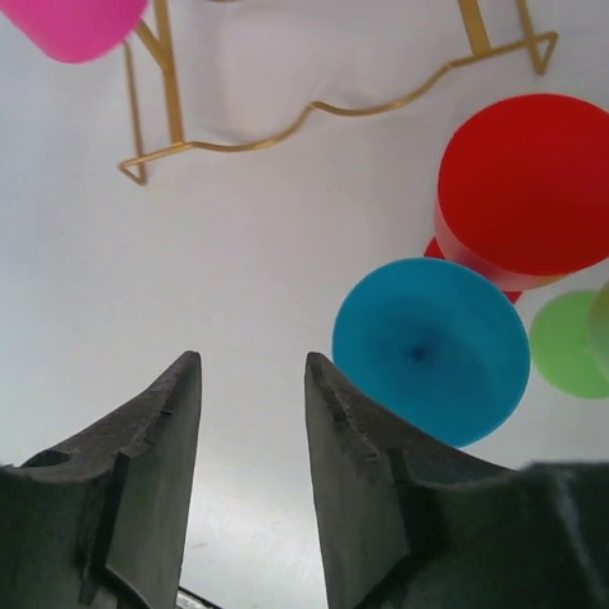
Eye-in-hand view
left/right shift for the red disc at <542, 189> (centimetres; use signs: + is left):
-13
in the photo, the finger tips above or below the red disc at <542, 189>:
below
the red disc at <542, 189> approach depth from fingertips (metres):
0.10
